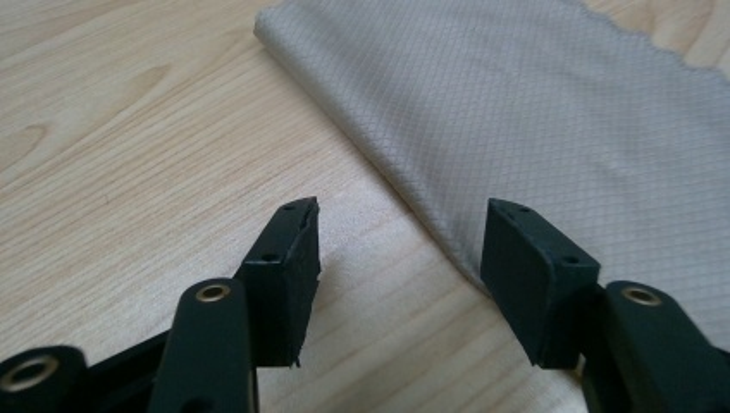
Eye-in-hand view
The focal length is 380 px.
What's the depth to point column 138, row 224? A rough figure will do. about 12 cm
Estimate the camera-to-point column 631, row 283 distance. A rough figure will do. about 7 cm
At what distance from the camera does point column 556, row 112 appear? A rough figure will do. about 14 cm
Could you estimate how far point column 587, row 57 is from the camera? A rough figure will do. about 15 cm
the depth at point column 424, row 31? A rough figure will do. about 16 cm
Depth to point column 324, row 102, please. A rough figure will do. about 14 cm
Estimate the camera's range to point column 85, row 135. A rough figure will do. about 14 cm
